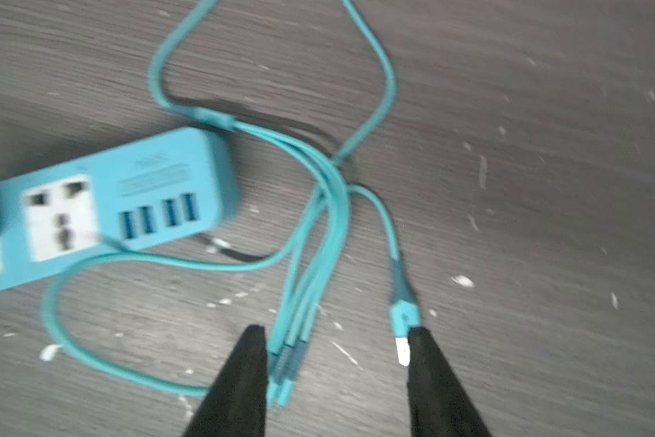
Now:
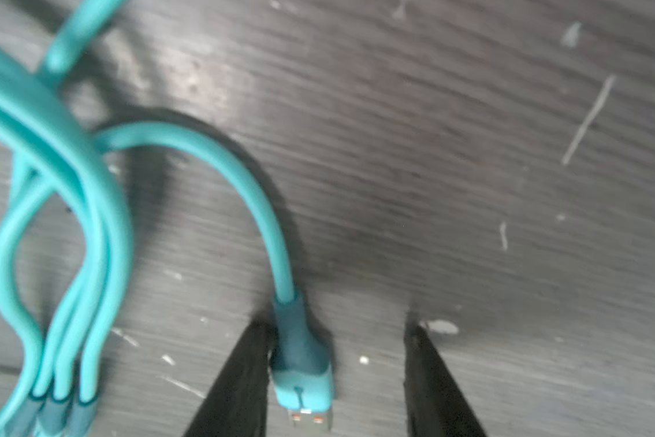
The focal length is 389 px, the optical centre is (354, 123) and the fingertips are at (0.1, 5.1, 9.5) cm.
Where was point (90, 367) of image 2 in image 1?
[310, 318]
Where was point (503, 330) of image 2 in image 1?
[490, 280]
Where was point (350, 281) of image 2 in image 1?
[420, 255]
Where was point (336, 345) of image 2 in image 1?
[418, 299]
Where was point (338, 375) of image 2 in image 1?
[421, 316]
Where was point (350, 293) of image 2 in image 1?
[421, 263]
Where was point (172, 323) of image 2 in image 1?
[345, 295]
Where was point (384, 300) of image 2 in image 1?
[435, 266]
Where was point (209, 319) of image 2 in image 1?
[361, 289]
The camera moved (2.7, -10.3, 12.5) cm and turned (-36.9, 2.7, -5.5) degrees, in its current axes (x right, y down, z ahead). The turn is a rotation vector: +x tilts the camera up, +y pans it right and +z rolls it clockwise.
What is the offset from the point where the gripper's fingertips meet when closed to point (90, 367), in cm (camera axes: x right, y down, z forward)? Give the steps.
Same point in image 1: (310, 318)
Lens distortion: small
Corrected for the turn = (310, 318) rotated by (36.9, -2.7, 5.5) degrees = (290, 48)
Disparity in y = 48 - 367 = -319 px
Pixels from centre = 48 - 123 = -75 px
Depth = (focal length * move down - pixels from centre * move ahead) / disparity = (389 * (-10.3) - (-75) * 12.5) / (-319) = (-4006.7 - (-937.5)) / (-319) = -3069.2 / (-319) = 9.6 cm
Right of the camera ~ -6.5 cm
Down from the camera ~ 5.6 cm
Offset = (right, down, depth) - fingertips = (-6.5, 5.6, 9.6) - (0.1, 5.1, 9.5) = (-6.6, 0.5, 0.1) cm
Would the fingertips close on that exact spot? no
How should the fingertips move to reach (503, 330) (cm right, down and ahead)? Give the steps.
Same point in image 1: (490, 280)
Lens distortion: small
Corrected for the turn = (490, 280) rotated by (36.9, -2.7, 5.5) degrees = (460, 30)
Disparity in y = 30 - 330 = -300 px
Pixels from centre = 30 - 123 = -93 px
Depth = (focal length * move down - pixels from centre * move ahead) / disparity = (389 * (-10.3) - (-93) * 12.5) / (-300) = (-4006.7 - (-1162.5)) / (-300) = -2844.2 / (-300) = 9.5 cm
Right of the camera ~ 3.7 cm
Down from the camera ~ 4.7 cm
Offset = (right, down, depth) - fingertips = (3.7, 4.7, 9.5) - (0.1, 5.1, 9.5) = (3.6, -0.4, 0.0) cm
Would the fingertips close on that exact spot? maybe
